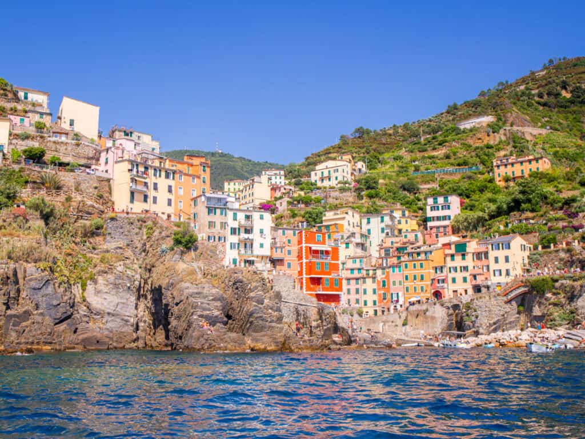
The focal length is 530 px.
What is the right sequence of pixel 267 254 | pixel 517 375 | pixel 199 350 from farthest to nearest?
pixel 267 254
pixel 199 350
pixel 517 375

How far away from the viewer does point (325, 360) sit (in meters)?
43.2

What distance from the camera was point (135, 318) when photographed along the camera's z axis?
58.0m

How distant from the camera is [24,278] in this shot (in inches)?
2023

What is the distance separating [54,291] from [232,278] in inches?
694

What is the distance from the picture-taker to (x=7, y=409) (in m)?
20.2

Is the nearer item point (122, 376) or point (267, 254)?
point (122, 376)

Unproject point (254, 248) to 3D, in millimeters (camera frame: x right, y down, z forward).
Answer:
(-5099, 3872, 71375)

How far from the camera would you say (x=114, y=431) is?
1711 cm

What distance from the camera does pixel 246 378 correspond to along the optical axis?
30.7 metres

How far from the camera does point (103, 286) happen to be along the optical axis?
5669cm

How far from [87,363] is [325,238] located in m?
41.9

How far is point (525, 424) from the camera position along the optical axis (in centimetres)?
1786

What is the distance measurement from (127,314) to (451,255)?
136 feet

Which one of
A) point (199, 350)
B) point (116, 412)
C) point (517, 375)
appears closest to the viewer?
point (116, 412)

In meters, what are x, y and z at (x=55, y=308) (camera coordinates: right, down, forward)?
(-23.24, 8.75, 52.06)

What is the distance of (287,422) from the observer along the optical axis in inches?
743

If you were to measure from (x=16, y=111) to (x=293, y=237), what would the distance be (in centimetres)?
4515

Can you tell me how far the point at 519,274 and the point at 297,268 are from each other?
28377mm

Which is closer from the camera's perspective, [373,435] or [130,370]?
[373,435]

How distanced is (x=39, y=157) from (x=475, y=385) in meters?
62.7

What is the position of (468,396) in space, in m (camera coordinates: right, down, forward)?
(7.77, 7.82, 23.45)
